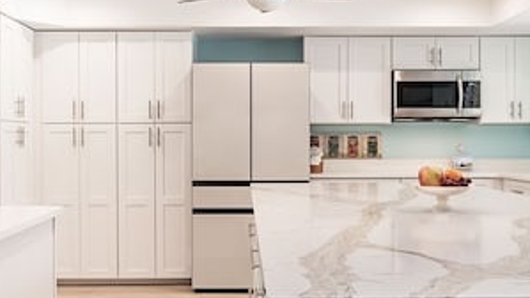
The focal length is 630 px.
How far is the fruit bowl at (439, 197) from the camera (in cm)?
248.9
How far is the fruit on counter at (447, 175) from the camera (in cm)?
252.5
